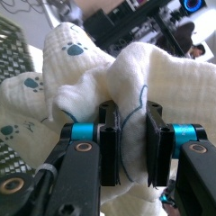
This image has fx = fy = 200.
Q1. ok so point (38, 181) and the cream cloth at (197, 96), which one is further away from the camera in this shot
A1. cream cloth at (197, 96)

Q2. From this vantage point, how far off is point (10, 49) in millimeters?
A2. 288

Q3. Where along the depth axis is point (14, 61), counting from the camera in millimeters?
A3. 281

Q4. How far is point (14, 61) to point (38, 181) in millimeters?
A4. 265

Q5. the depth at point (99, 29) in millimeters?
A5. 2791

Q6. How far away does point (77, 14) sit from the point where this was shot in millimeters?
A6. 2533

